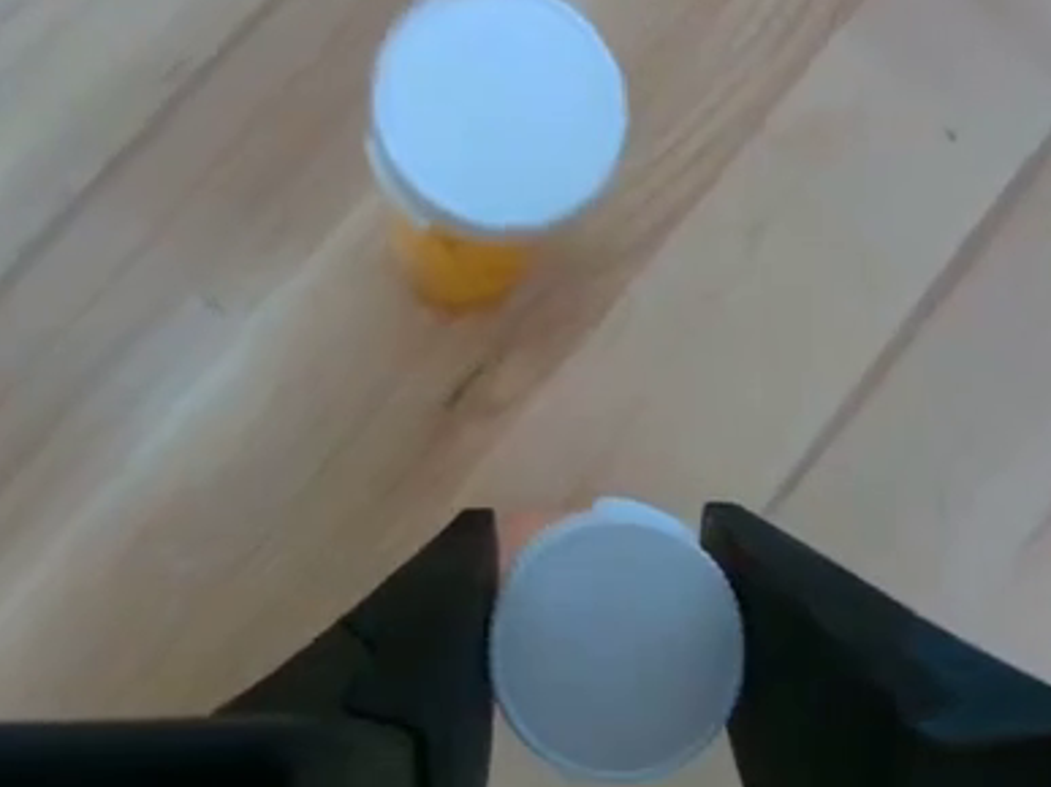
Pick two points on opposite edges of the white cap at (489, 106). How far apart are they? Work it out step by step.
Physical span ≈ 2.5 cm
Edge pixels: (372, 101), (624, 113)
Span in the image = √((624 - 372)² + (113 - 101)²) = 252 px
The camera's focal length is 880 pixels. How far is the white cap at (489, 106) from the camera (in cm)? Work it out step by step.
Depth = focal length × physical span / span in the image = 880 × 2.5 / 252 = 8.7 cm
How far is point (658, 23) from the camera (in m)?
0.156
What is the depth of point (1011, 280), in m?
0.163
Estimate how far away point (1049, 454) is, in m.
0.162
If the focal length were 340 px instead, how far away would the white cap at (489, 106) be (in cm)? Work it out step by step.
Depth = focal length × physical span / span in the image = 340 × 2.5 / 252 = 3.4 cm
